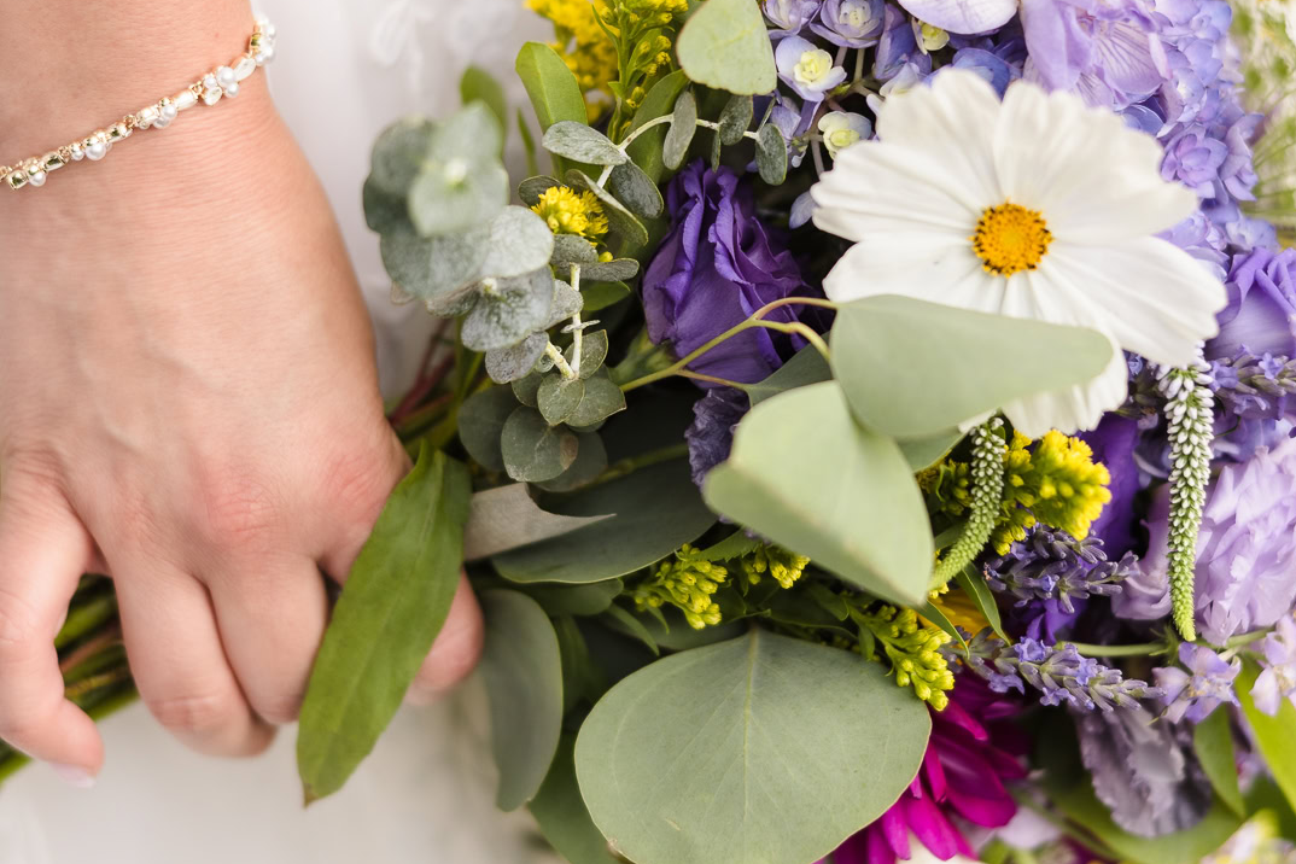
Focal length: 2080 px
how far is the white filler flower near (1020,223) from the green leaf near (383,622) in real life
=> About 139 mm
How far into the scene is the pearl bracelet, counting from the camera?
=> About 378 mm
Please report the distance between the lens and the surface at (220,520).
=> About 385 mm
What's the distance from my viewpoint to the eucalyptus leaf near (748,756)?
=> About 372 mm
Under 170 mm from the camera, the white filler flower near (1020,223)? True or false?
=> False
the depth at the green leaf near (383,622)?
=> About 386 mm
